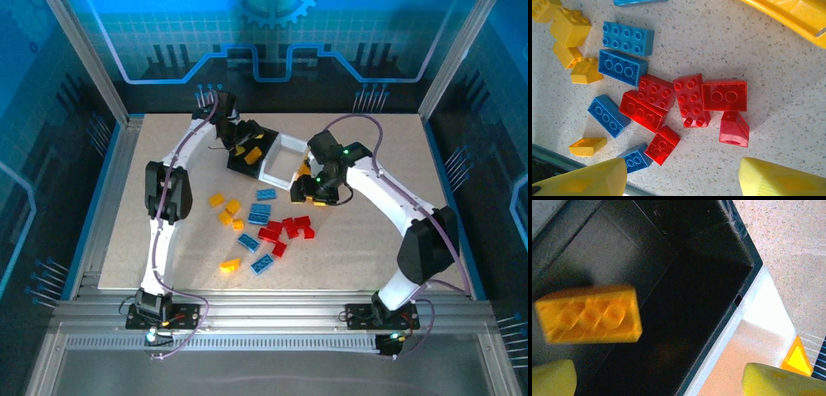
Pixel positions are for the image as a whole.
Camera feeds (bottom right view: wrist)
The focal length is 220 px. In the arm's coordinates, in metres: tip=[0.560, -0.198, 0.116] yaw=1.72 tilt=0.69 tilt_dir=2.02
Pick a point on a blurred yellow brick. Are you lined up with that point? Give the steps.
Blurred yellow brick: pixel (589, 314)
Going straight down, the gripper lands at: (607, 331)
Offset right in the image ≈ -0.008 m
Offset up in the image ≈ 0.010 m
Image right, in the arm's axes = (cos(yaw), sin(yaw)) = (cos(1.72), sin(1.72)) = (-0.149, 0.989)
Image up, in the arm's axes = (-sin(yaw), cos(yaw)) = (-0.989, -0.149)
Move = offset right × image right + offset up × image up = -0.008 × (-0.149, 0.989) + 0.010 × (-0.989, -0.149) = (-0.009, -0.009) m
Goal = tip + move = (0.560, -0.198) + (-0.009, -0.009) = (0.551, -0.207) m
Length of the move = √((-0.009)² + (-0.009)²) = 0.013 m
Lined up (within 0.02 m)? 0.013 < 0.02, so yes
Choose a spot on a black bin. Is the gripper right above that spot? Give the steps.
Black bin: pixel (701, 270)
Going straight down, the gripper lands at: (607, 331)
Offset right in the image ≈ 0.086 m
Offset up in the image ≈ 0.027 m
Image right, in the arm's axes = (cos(yaw), sin(yaw)) = (cos(1.72), sin(1.72)) = (-0.149, 0.989)
Image up, in the arm's axes = (-sin(yaw), cos(yaw)) = (-0.989, -0.149)
Move = offset right × image right + offset up × image up = 0.086 × (-0.149, 0.989) + 0.027 × (-0.989, -0.149) = (-0.040, 0.081) m
Goal = tip + move = (0.560, -0.198) + (-0.040, 0.081) = (0.520, -0.117) m
Length of the move = √((-0.040)² + 0.081²) = 0.090 m
Lined up (within 0.02 m)? 0.090 ≥ 0.02, so no
